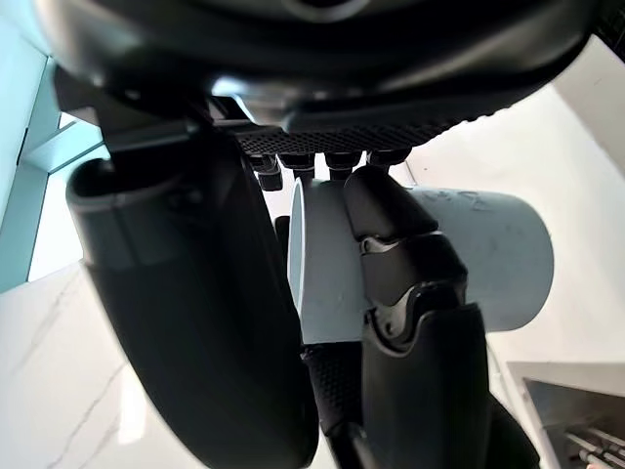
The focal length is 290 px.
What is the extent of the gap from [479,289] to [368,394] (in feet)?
0.216

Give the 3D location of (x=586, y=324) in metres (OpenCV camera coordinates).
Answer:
(0.228, 0.073, 0.249)

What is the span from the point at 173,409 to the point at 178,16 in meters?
0.065

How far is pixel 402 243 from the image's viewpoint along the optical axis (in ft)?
0.261

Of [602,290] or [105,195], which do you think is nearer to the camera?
[105,195]

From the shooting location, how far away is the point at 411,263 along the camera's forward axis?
0.076 metres

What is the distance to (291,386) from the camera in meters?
0.068

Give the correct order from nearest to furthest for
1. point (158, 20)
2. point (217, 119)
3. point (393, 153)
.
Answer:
point (158, 20) < point (217, 119) < point (393, 153)

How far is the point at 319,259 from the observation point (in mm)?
107

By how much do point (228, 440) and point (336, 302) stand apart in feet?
0.187

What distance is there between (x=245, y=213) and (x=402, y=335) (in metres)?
0.048

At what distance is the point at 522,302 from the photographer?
12.2 centimetres

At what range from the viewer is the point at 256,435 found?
0.207 feet

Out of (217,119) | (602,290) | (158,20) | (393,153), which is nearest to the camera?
(158,20)

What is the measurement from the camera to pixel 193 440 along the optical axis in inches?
2.38

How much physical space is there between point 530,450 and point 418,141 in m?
0.093

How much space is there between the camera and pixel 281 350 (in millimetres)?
65

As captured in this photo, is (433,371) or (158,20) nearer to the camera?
(158,20)

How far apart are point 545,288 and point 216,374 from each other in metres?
0.131

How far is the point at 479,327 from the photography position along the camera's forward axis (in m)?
0.068

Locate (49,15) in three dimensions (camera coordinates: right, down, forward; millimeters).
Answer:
(-37, -31, 40)

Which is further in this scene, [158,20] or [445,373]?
[445,373]

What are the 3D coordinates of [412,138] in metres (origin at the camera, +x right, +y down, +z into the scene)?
(0.024, -0.025, 0.075)
